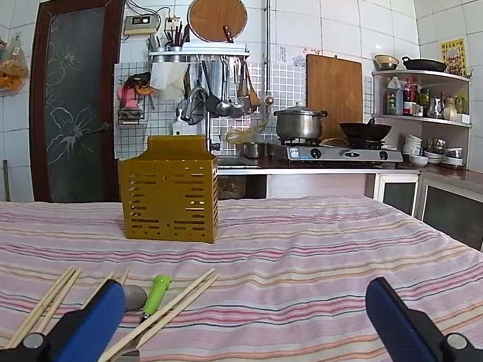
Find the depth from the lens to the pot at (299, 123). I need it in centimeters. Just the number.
142.6
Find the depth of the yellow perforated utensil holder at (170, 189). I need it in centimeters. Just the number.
44.0
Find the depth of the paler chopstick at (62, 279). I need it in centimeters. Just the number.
30.2
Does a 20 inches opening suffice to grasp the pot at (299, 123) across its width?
yep
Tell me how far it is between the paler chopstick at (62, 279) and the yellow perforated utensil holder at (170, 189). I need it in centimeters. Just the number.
21.2
